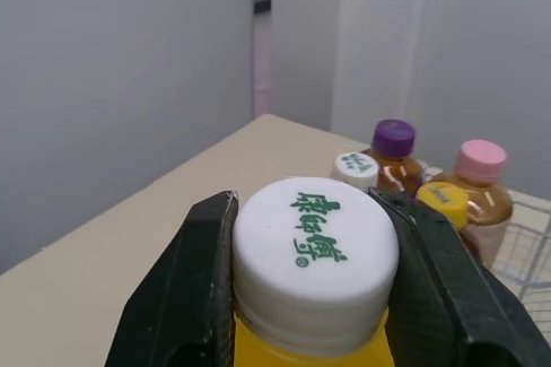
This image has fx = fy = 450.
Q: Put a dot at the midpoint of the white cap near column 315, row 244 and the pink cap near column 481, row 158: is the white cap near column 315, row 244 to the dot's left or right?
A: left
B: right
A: A: left
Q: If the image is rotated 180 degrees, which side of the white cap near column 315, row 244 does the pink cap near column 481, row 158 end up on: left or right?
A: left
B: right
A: A: left
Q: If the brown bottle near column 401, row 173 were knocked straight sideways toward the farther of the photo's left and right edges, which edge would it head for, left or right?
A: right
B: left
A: B: left
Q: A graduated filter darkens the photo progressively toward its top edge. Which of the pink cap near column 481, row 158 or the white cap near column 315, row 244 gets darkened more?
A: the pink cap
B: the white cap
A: A: the pink cap
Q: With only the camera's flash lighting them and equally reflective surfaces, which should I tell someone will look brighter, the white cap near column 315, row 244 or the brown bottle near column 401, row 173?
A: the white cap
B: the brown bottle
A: A: the white cap
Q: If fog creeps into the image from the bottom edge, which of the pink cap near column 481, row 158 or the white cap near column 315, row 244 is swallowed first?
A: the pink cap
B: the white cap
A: B: the white cap
